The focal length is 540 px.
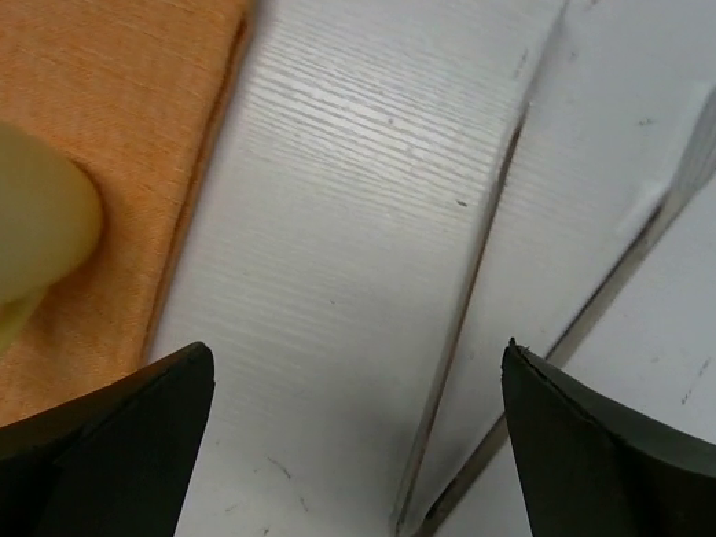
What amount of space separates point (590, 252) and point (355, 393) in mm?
133

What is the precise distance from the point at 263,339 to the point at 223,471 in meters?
0.074

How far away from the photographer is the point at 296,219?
10.37 inches

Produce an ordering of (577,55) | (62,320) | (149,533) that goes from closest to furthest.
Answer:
(149,533) → (577,55) → (62,320)

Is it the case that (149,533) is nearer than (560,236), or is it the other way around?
(149,533)

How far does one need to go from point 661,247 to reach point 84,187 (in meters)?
0.269

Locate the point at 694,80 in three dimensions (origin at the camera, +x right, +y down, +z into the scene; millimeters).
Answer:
(156, -87, 245)

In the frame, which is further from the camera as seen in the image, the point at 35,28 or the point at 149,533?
the point at 35,28

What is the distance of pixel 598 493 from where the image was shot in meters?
0.082

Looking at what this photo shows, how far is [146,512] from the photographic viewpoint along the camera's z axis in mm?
106

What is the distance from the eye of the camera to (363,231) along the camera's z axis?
26.1 centimetres

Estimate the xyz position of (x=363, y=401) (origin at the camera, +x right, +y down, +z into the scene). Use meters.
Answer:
(0.003, 0.067, 0.267)

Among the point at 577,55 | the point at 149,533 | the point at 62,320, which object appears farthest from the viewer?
the point at 62,320

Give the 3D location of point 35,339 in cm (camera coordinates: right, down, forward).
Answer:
(-16.2, 3.6, 27.3)

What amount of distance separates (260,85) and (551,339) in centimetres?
18.5

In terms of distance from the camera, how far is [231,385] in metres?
0.272

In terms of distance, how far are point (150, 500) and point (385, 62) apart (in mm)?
213

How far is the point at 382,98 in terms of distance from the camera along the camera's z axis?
257mm

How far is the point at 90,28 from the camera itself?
254mm

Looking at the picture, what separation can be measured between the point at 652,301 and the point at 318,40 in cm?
20.2

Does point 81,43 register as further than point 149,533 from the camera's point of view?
Yes

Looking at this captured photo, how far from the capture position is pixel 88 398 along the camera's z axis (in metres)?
0.103

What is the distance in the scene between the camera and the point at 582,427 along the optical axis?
0.090 metres
